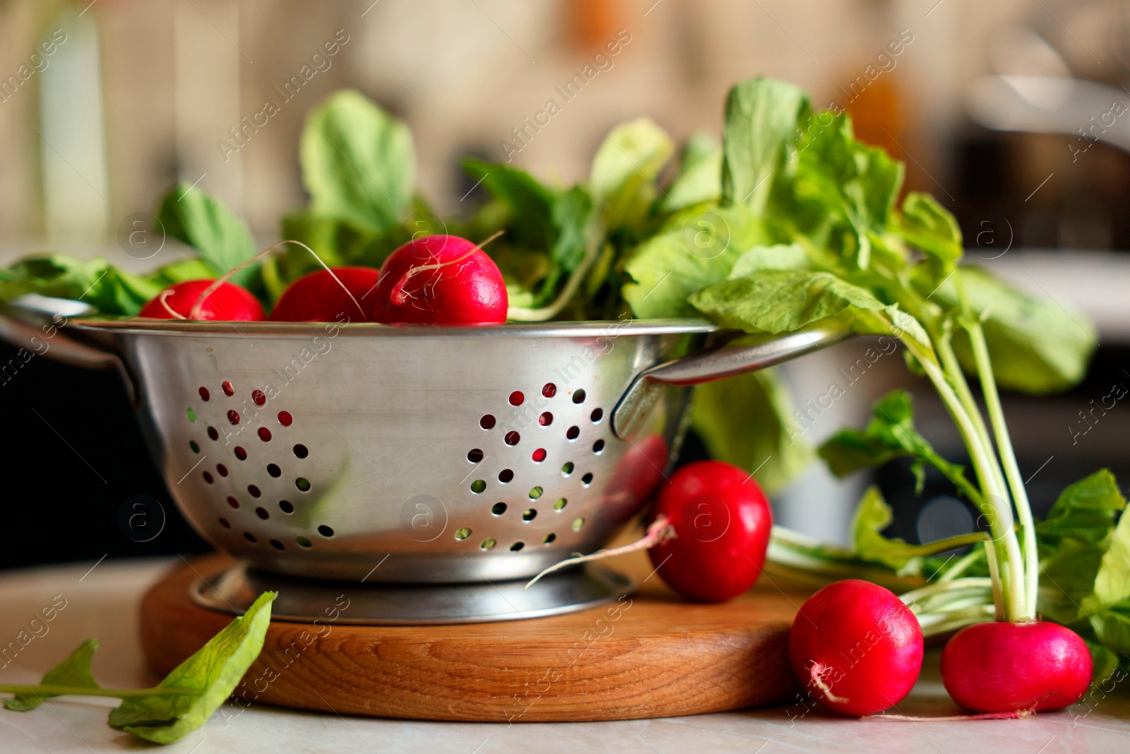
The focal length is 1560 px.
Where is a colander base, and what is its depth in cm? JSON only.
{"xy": [409, 597], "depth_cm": 42.9}
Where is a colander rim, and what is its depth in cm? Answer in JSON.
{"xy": [389, 330], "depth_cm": 38.5}
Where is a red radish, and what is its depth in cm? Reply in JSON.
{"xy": [1016, 667], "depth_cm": 39.4}
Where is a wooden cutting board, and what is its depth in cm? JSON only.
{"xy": [508, 658], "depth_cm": 40.1}
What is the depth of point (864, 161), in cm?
46.2
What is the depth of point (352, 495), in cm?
41.2
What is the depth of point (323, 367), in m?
0.399
